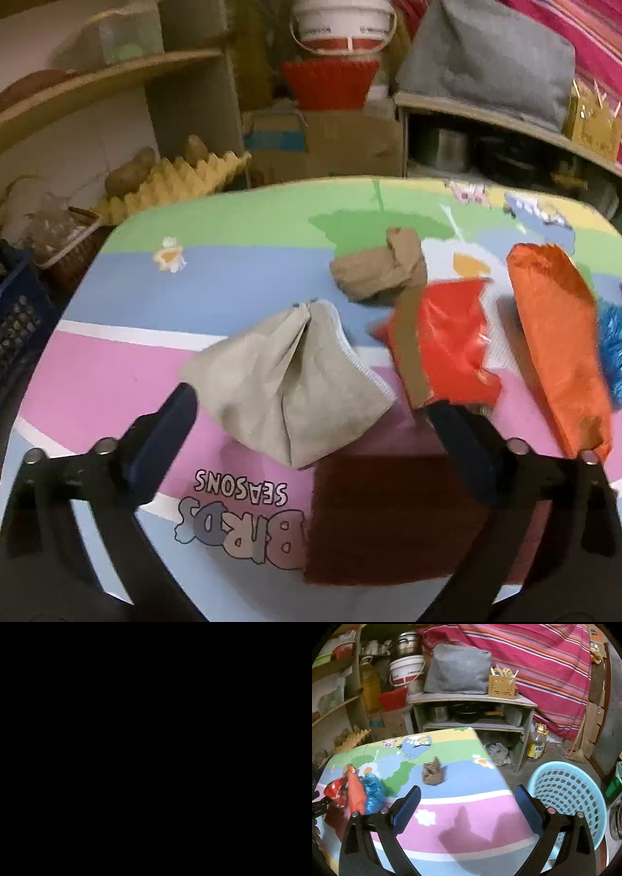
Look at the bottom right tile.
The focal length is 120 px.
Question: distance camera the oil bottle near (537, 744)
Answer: It's about 93.1 cm away.

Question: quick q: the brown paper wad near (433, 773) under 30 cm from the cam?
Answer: Yes.

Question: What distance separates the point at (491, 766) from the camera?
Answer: I'd estimate 27.6 cm.

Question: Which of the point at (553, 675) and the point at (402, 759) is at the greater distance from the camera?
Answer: The point at (553, 675) sits farther back.

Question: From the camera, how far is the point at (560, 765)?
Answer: 24.6 cm.

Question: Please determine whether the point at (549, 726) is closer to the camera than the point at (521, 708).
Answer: No.

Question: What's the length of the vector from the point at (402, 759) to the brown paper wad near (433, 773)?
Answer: Approximately 14.5 cm.

